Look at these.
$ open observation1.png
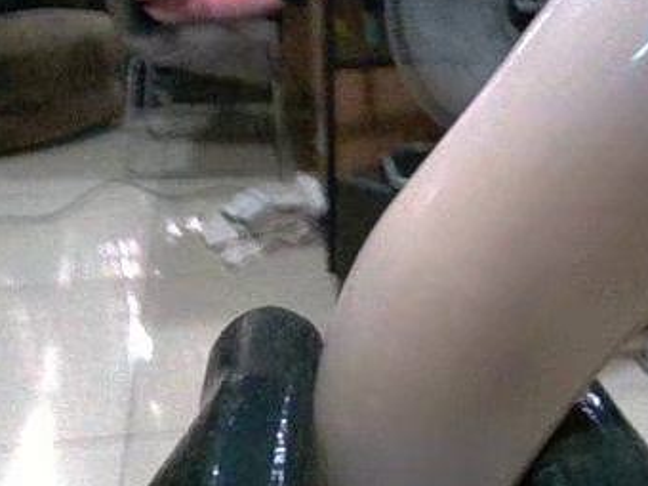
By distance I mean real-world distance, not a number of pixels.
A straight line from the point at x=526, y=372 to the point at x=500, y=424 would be 5 mm long.
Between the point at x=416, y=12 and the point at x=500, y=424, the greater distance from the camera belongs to the point at x=416, y=12.
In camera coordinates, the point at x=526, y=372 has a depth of 62 mm.
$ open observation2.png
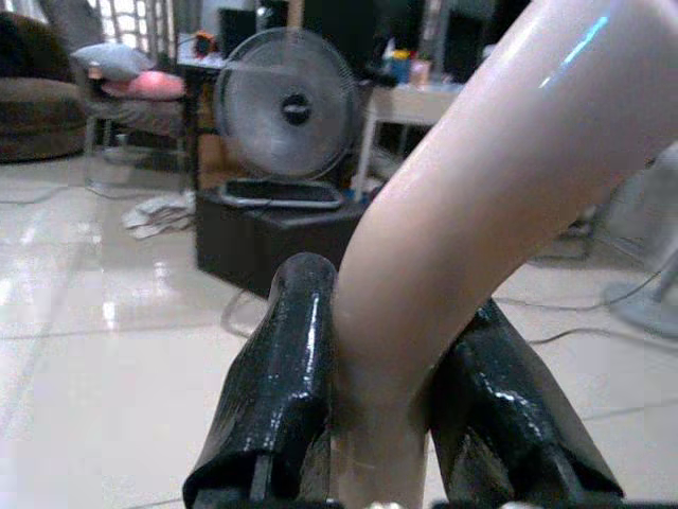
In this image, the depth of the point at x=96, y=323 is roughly 1110 mm.
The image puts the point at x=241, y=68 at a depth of 1079 mm.
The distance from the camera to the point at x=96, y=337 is 1072 mm.
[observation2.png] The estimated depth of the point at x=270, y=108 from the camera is 1137 mm.
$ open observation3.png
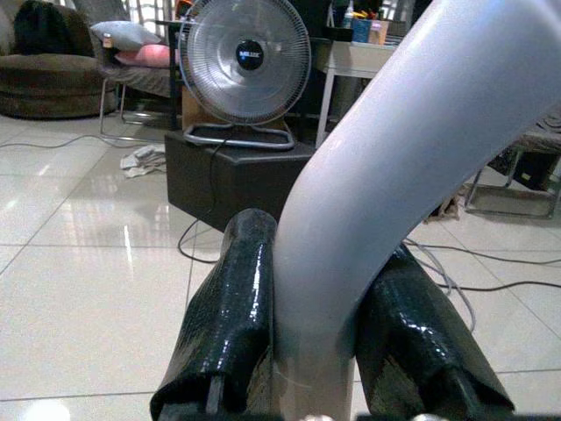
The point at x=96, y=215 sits 1192 mm from the camera.
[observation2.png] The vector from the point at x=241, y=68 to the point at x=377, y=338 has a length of 1150 mm.
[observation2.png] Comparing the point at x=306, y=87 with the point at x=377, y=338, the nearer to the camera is the point at x=377, y=338.
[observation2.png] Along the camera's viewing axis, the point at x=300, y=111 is 1155 mm out.
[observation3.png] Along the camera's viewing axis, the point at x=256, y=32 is 1053 mm out.
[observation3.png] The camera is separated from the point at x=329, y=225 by 61 mm.
